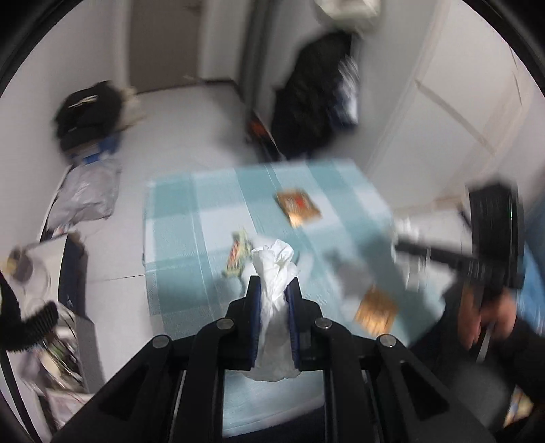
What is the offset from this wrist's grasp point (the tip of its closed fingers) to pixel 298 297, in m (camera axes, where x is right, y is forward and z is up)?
(0.013, -0.036, 0.005)

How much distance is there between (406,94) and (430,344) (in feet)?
1.655

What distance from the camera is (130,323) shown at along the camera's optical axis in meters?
0.515

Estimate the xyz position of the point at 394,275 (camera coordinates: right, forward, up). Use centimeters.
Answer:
(20.4, 30.4, -7.1)

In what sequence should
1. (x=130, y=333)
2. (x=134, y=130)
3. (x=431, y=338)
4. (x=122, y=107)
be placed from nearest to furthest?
(x=431, y=338), (x=130, y=333), (x=122, y=107), (x=134, y=130)

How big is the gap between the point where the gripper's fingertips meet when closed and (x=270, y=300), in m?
0.032

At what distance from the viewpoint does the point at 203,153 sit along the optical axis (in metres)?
1.060

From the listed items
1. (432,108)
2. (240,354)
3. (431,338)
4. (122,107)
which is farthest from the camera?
(122,107)

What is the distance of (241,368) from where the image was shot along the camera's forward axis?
62 mm

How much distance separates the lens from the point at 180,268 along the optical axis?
0.247m

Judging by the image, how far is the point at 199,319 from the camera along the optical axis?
0.711ft

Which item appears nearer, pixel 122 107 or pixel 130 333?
pixel 130 333

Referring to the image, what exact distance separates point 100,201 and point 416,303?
1041mm

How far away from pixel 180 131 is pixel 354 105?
1.151 metres

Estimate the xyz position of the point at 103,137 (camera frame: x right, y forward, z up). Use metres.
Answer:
(-0.855, 0.720, 0.483)

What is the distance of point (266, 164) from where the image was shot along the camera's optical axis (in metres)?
1.073

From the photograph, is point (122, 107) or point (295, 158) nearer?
point (295, 158)

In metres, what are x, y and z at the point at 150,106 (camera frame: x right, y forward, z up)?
(-1.087, 1.388, 1.124)

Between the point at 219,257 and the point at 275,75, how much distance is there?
3.216 ft

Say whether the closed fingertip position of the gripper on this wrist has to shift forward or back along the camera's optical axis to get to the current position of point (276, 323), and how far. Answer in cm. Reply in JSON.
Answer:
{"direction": "back", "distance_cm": 3.5}

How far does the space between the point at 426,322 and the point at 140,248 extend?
0.865 metres

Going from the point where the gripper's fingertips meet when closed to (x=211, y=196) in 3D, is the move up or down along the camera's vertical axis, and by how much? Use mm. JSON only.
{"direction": "up", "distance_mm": 93}

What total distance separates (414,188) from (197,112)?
5.072 ft

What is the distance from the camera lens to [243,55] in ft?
5.027

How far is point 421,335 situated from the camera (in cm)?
24.3

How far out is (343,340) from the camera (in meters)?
0.065

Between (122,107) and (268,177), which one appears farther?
(122,107)
